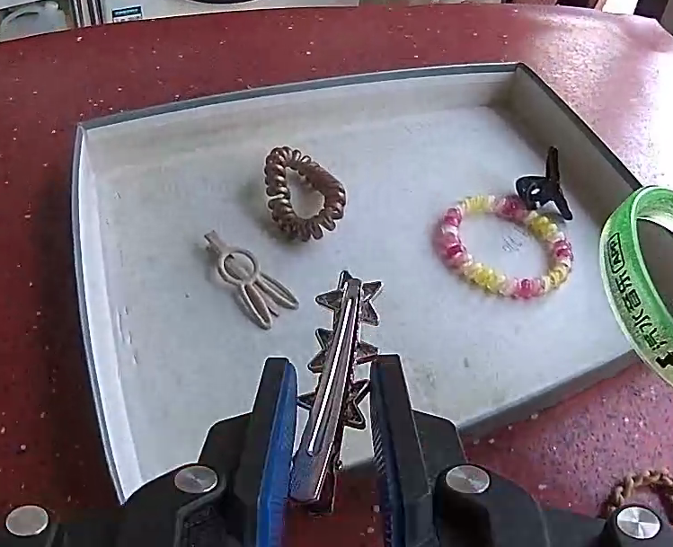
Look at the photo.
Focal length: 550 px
depth to point <10, 395> ... 8 inches
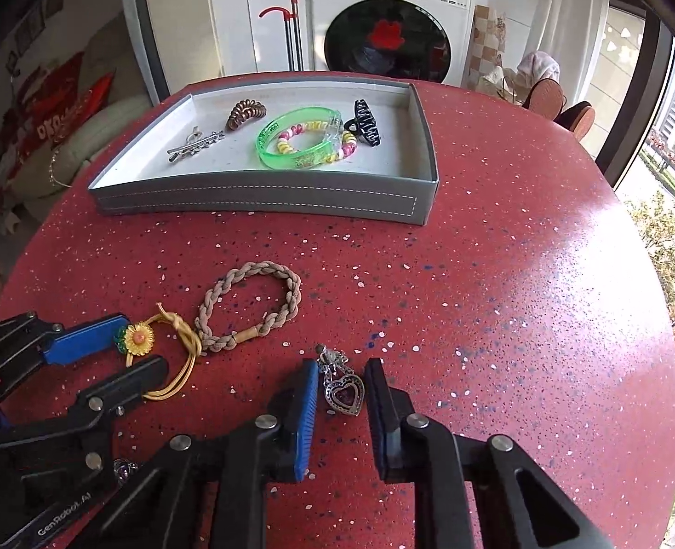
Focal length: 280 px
depth to point <391, 319> ... 6 inches
